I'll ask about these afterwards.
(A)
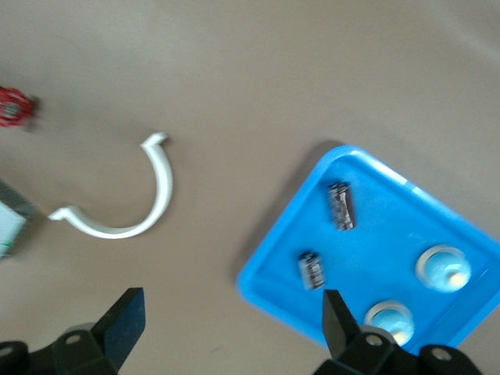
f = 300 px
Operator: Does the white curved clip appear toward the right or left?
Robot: left
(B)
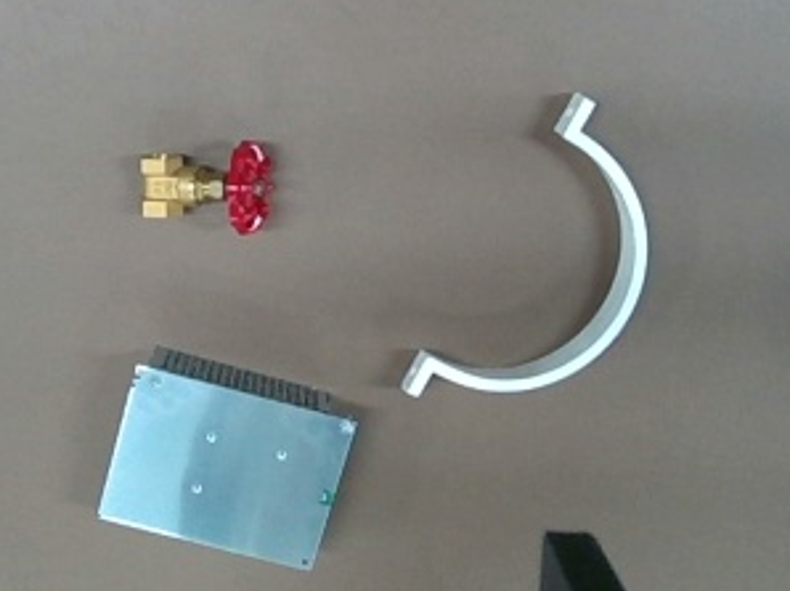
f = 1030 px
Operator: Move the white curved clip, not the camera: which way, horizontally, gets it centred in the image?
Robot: left
